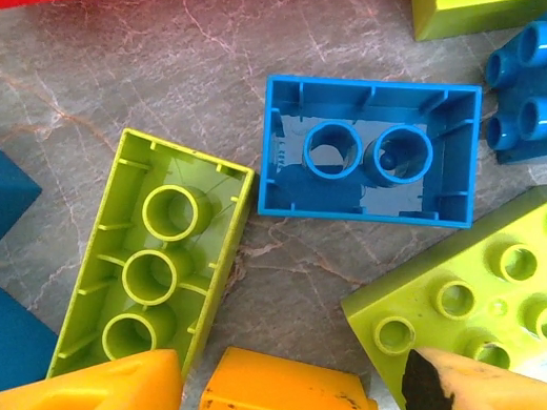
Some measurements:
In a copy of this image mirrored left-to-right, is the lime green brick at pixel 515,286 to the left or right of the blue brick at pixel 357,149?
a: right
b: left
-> b
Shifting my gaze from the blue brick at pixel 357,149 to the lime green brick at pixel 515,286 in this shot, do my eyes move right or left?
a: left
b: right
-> b
